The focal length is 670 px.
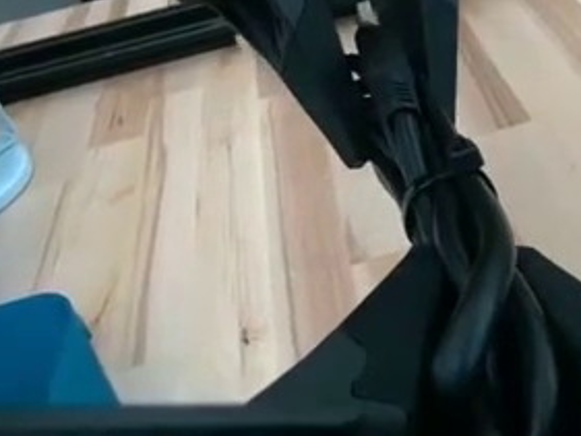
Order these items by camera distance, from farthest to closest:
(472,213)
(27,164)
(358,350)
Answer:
(27,164) → (472,213) → (358,350)

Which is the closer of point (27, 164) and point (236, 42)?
point (27, 164)

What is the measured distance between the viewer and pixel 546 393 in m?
0.08

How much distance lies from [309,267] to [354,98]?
0.21m

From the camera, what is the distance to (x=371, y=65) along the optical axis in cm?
15.1

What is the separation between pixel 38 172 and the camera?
0.53 metres

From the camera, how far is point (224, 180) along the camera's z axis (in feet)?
1.48

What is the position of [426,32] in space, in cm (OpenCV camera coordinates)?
(3.5, -4.8, 16.9)

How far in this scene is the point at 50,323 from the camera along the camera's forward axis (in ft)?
1.03

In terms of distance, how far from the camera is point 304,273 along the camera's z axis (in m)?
0.37

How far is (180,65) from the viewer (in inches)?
23.32

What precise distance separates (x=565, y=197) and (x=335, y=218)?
132mm

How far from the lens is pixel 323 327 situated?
1.113 feet

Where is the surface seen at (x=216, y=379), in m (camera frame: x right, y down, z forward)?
(-0.033, 0.076, 0.338)

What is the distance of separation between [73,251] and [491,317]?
1.289ft

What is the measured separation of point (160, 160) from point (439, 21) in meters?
0.35

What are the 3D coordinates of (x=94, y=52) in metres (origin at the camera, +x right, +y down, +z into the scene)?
(-0.167, -0.145, 0.614)

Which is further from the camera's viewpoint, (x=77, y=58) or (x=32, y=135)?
(x=77, y=58)

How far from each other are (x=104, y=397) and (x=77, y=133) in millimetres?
282

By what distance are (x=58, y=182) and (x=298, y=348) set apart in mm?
251

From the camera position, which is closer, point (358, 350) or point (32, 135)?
point (358, 350)

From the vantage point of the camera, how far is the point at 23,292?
42.9 centimetres

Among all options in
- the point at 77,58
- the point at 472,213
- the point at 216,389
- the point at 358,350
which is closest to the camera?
the point at 358,350
